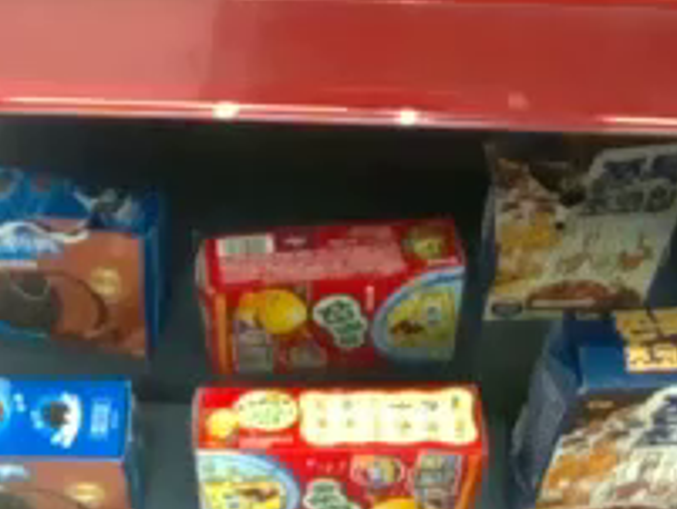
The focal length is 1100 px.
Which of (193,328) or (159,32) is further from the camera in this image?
(193,328)

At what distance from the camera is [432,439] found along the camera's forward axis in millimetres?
563

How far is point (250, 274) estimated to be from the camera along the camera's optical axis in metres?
0.585

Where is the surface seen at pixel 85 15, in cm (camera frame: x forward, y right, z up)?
(29.2, -6.8, 6.4)

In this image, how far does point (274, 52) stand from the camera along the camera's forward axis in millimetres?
300

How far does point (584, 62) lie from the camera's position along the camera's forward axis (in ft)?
1.005

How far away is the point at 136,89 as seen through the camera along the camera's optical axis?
0.995ft

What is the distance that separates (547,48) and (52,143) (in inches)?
13.94

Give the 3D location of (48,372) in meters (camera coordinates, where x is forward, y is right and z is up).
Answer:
(0.634, -0.169, -0.067)

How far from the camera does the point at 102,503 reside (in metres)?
0.562

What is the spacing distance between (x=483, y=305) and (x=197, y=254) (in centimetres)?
16.5

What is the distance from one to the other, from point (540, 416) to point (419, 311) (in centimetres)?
8.9

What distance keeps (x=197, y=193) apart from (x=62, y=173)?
0.076 metres

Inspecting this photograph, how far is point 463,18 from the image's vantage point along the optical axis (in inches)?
11.74

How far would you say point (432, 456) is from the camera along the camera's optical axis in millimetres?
568

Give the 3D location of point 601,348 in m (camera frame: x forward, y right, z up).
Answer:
(0.518, 0.116, -0.042)

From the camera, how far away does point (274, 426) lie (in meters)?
0.562

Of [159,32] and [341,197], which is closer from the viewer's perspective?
[159,32]

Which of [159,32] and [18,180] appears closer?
[159,32]

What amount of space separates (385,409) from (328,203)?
0.418 feet

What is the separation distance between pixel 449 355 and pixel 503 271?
0.201 feet
